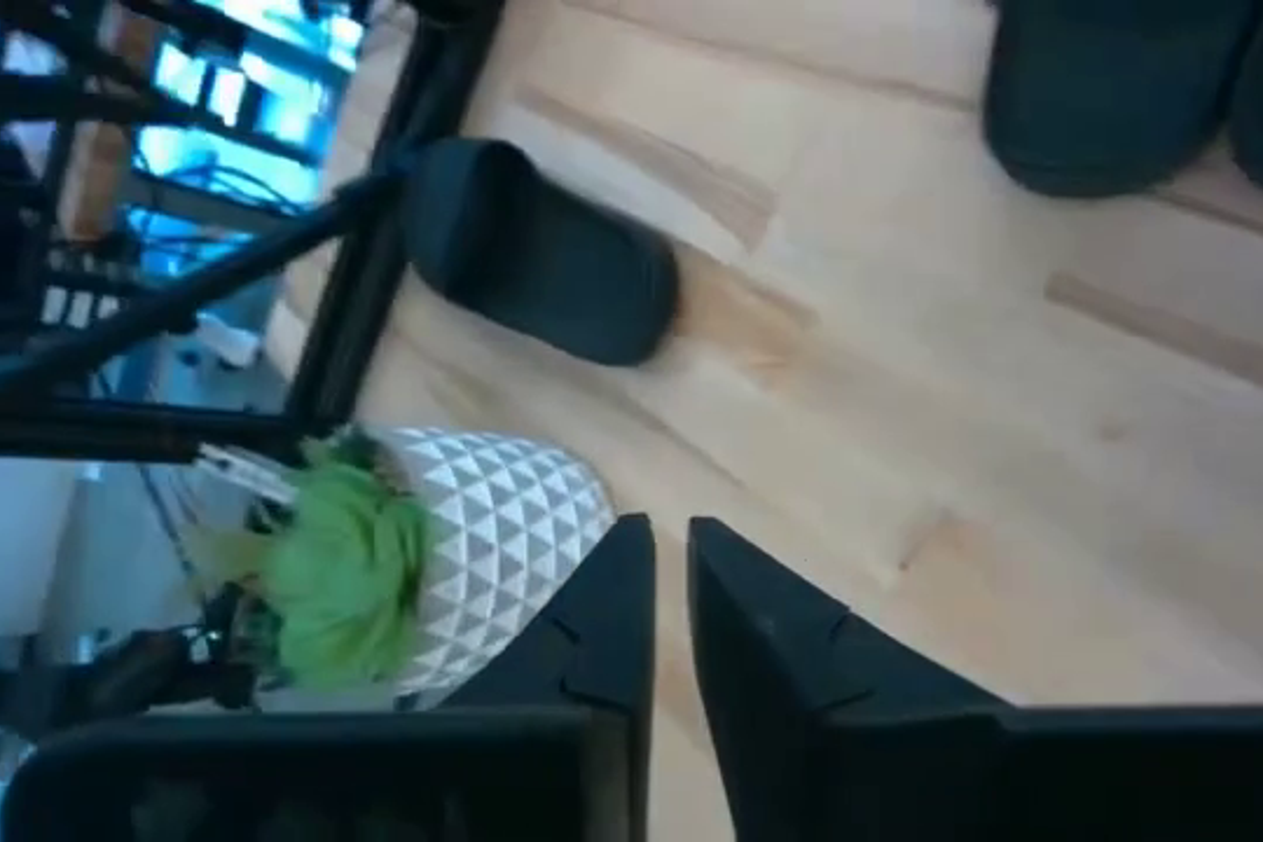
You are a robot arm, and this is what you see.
<question>Which one is closer up, the white faceted pot at <511, 494> or the black slide at <532, 256>?</question>
<answer>white faceted pot</answer>
<question>How broad is the black slide at <532, 256>? I need it in m. No need to be exact. Number only.</question>
<answer>0.09</answer>
